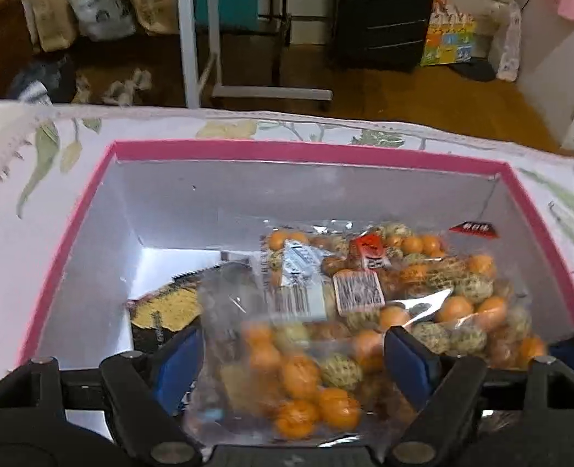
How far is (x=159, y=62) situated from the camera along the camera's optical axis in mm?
1355

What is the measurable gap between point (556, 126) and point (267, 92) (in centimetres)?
107.9

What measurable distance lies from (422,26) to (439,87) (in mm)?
246

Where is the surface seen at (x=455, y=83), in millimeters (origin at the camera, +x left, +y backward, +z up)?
(-669, -1461, 597)

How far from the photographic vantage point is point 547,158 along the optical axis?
0.452m

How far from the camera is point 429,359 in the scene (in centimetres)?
10.6

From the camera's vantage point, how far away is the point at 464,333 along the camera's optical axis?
0.161 meters

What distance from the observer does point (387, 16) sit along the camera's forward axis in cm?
129.3

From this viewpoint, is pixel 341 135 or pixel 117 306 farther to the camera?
pixel 341 135

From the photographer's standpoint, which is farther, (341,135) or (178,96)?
(178,96)

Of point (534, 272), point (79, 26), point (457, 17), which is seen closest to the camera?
point (534, 272)

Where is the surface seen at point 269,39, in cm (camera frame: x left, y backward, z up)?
(6.3, -135.4, 69.2)

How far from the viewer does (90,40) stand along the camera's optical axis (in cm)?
129.1

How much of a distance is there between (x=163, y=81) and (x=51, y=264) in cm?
126.7

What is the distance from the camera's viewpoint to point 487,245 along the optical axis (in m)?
0.293

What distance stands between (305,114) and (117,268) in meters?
1.068

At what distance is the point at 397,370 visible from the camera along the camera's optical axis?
0.121m

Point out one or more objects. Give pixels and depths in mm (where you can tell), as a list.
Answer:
- clear snack bag [324,339]
- pink-rimmed box [308,153]: 261 mm
- small red-and-black packet [475,230]: 300 mm
